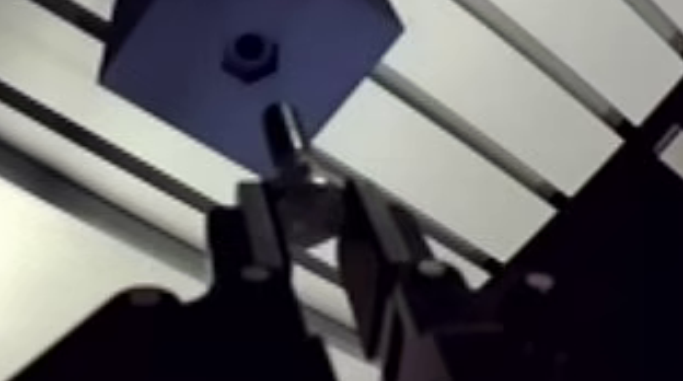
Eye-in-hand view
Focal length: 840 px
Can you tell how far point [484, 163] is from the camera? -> 15.8 inches
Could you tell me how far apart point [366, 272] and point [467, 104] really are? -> 9.3 inches
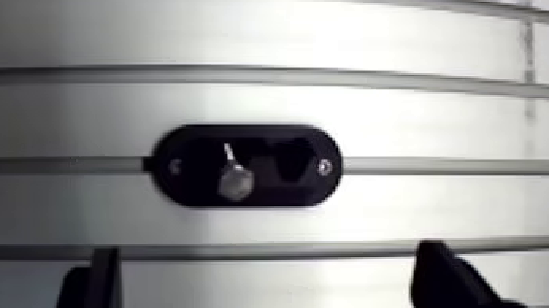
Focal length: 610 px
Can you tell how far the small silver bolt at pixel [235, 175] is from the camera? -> 11.3 inches
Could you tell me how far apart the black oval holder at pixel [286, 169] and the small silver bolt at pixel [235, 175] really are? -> 1.9 inches
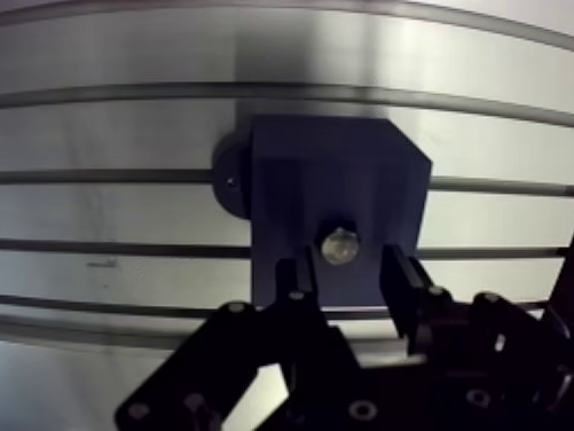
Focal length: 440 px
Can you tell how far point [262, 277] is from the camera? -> 7.5 inches
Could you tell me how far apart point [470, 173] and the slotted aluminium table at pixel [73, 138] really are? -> 9.4 inches
